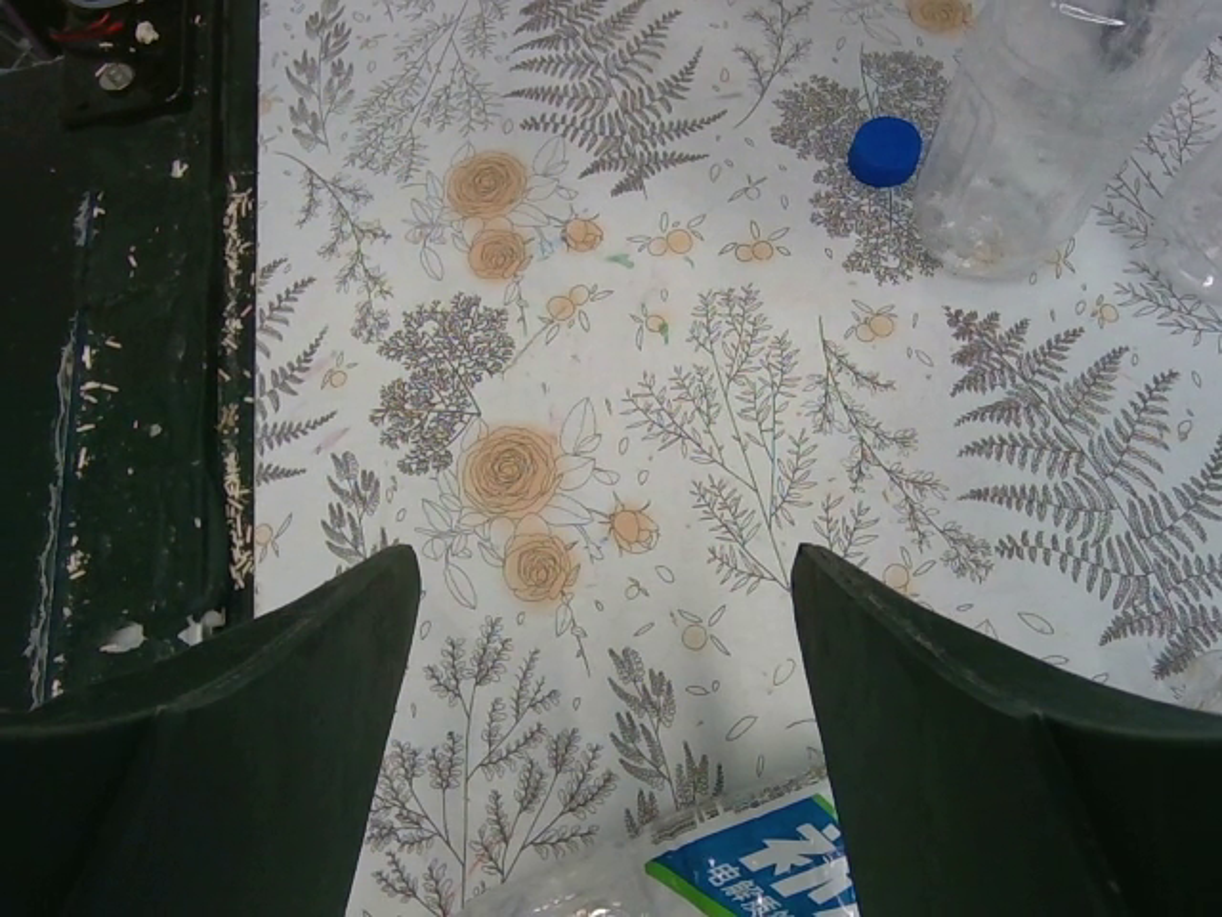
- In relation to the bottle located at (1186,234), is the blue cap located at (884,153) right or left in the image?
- Left.
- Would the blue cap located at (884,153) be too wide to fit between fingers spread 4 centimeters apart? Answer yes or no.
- No.
